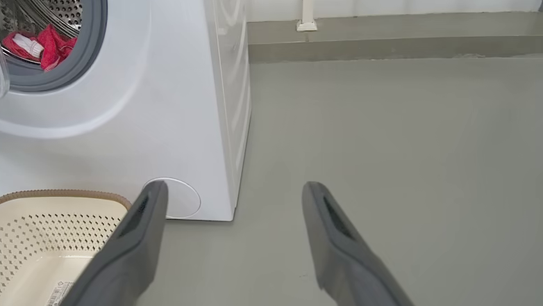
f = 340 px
Determine the distance from the point at (416, 84) to the point at (390, 5). (in centimeters) A rough figure will do.
around 48 centimeters
The point at (381, 121) closer than 140 centimeters to the lens?
yes
Of the point at (513, 71) and the point at (213, 195), which one is farther from the camera?
the point at (513, 71)
